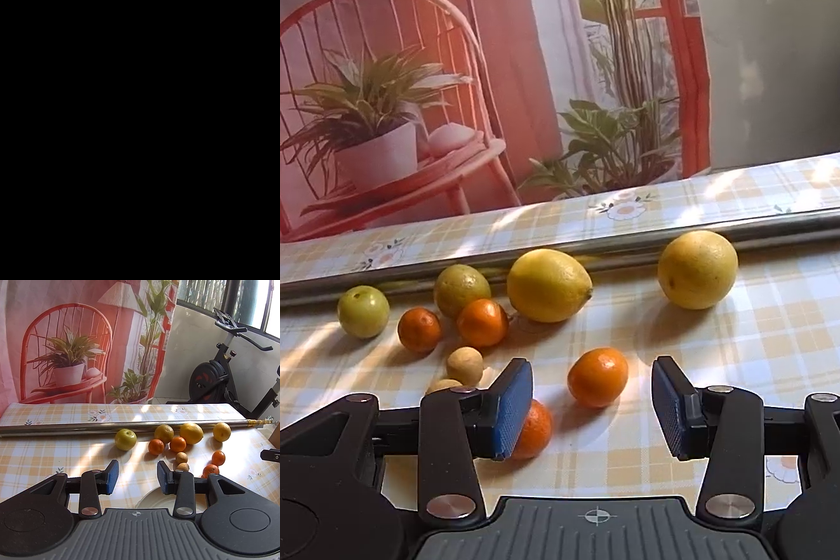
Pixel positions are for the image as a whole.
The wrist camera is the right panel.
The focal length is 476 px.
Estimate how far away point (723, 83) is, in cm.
133.3
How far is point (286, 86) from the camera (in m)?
0.572
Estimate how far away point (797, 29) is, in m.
1.206
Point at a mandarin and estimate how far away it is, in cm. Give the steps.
Pixel: (598, 377)
Endpoints: (570, 393), (628, 364)
Apparent size = √((628 - 570)² + (393 - 364)²) = 65 px
True size ≈ 3.9 cm
Distance = focal length · true size / apparent size = 476 · 3.9 / 65 = 28.6 cm
